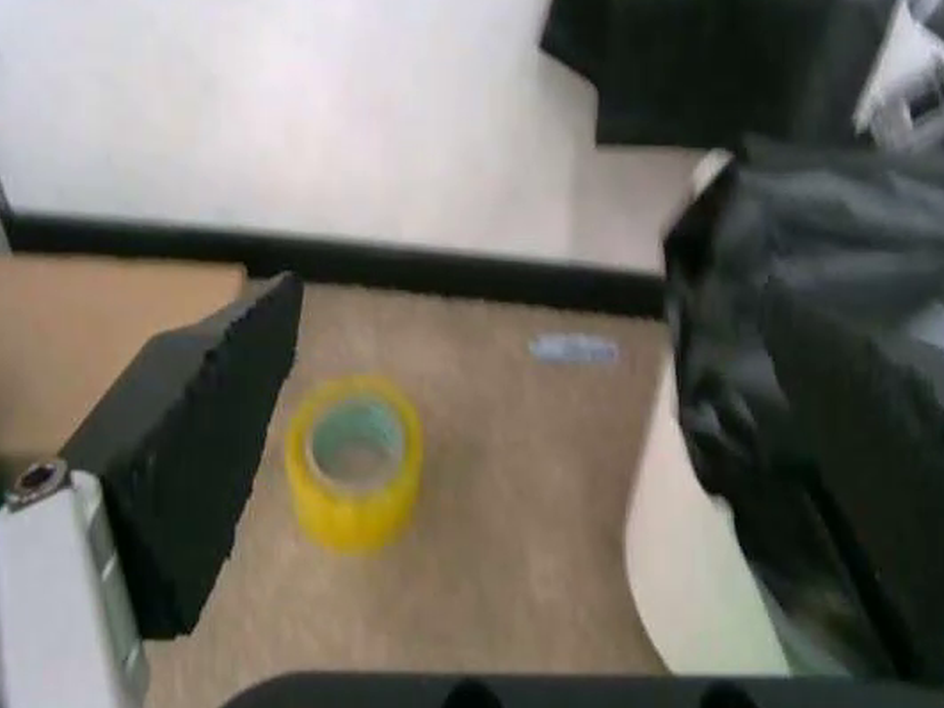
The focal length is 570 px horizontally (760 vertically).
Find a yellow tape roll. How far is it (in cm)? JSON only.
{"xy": [351, 507], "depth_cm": 47.0}
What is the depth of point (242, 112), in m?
0.585
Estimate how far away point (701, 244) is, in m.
0.302
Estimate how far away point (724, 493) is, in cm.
25.0
